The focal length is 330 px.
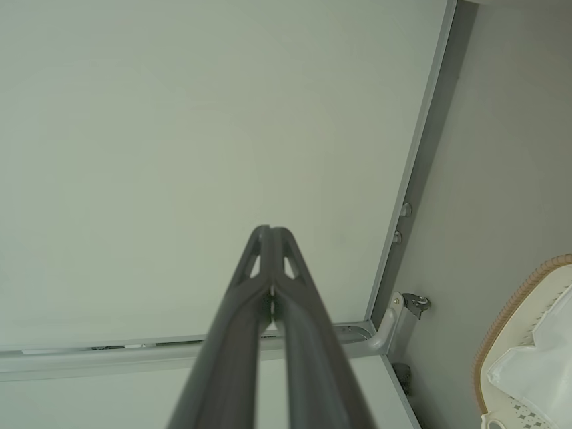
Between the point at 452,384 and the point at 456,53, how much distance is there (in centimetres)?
72.8

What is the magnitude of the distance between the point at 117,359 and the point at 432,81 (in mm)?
1018

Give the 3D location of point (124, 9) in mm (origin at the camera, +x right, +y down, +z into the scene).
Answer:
(-277, -355, 531)

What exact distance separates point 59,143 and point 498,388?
85.1 centimetres

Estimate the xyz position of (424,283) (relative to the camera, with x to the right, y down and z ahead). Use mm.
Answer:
(350, 174, 861)

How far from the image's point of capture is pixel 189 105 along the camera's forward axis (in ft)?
2.07

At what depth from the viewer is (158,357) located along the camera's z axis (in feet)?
2.87

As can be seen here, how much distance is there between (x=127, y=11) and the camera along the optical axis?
0.53m

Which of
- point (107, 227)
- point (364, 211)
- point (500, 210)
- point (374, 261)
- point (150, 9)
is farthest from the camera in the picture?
point (374, 261)

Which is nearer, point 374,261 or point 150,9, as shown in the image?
point 150,9

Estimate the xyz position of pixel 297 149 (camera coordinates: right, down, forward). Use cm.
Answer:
(2.4, -14.2, 71.6)

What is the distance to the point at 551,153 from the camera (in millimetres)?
519

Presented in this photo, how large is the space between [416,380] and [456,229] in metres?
0.45

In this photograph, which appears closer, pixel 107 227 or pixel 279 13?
pixel 279 13

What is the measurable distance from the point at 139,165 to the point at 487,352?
68.5 cm

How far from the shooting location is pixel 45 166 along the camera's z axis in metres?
0.63

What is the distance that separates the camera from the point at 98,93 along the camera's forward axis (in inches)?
23.05

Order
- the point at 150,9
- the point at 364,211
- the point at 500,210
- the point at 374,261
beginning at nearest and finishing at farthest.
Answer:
1. the point at 150,9
2. the point at 500,210
3. the point at 364,211
4. the point at 374,261

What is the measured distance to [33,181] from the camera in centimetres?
64.2

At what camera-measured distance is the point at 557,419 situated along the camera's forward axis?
0.44 metres

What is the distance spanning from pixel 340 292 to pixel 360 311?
0.11 m

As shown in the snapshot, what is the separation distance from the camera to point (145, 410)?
29.32 inches

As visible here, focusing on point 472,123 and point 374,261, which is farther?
point 374,261
